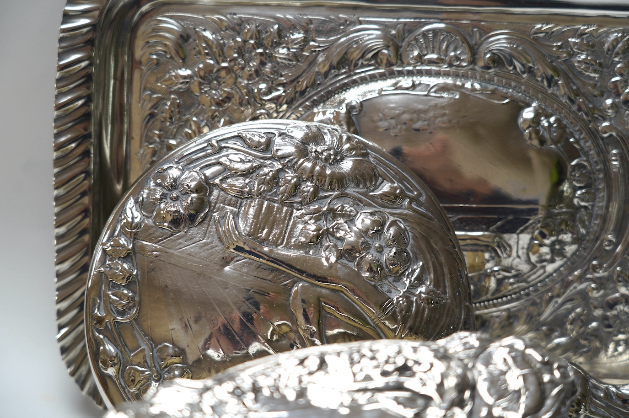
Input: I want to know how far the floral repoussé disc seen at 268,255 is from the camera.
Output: It's 0.197 m away.
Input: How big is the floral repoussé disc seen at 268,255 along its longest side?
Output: 0.103 m, roughly.
